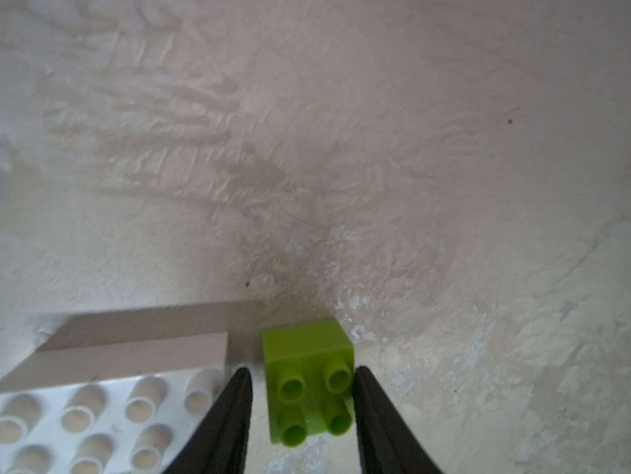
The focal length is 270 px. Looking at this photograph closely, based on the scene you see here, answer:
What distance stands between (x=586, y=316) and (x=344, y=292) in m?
0.149

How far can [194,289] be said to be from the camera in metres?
0.096

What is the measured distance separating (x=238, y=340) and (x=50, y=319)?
6.3 cm

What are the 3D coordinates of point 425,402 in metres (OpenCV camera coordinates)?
(0.056, 0.080, 0.141)

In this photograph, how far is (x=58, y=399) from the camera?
72 millimetres

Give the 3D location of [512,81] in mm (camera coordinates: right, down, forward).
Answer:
(83, -62, 116)

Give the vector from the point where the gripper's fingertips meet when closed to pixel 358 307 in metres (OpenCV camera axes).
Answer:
(0.023, -0.021, 0.022)

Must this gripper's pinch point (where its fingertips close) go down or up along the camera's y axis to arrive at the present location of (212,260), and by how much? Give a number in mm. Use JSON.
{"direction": "up", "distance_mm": 42}

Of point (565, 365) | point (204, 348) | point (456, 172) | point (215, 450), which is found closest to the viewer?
point (215, 450)

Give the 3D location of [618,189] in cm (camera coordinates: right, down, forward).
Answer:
(15.5, -2.3, 14.5)

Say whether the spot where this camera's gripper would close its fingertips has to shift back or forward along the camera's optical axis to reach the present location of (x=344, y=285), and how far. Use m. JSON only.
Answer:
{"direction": "forward", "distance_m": 0.018}

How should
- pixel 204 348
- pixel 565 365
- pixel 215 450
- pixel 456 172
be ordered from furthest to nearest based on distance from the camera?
pixel 565 365 > pixel 456 172 > pixel 204 348 > pixel 215 450

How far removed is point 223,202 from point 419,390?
128 millimetres

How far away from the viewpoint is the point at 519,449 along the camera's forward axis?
168 millimetres

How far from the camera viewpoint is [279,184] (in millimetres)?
97

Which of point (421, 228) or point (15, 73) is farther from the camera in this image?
point (421, 228)

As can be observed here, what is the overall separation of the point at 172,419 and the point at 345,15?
0.137 meters

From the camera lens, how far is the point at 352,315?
0.387 ft

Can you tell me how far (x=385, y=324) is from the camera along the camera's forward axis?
124 mm

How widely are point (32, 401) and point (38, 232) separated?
46mm

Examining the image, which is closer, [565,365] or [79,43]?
[79,43]

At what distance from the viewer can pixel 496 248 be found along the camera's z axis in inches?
5.19

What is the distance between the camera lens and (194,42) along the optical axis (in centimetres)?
8.2

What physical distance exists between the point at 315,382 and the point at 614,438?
0.788 feet

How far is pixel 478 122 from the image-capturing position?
0.116 m

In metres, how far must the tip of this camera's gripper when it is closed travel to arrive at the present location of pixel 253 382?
0.028

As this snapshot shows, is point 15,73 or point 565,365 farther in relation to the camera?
point 565,365
